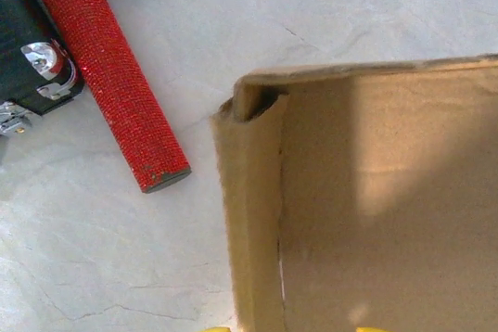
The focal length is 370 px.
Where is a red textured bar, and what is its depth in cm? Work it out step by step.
Pixel: (81, 13)
Opposite edges: (92, 91), (139, 67)
Apparent span = √((139 - 92)² + (91 - 67)²) = 53 px
True span ≈ 3.6 cm
Depth = focal length × true span / apparent span = 370 × 3.6 / 53 = 25.1 cm
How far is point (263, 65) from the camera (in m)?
0.30
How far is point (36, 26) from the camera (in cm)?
21.6
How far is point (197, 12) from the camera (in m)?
0.29
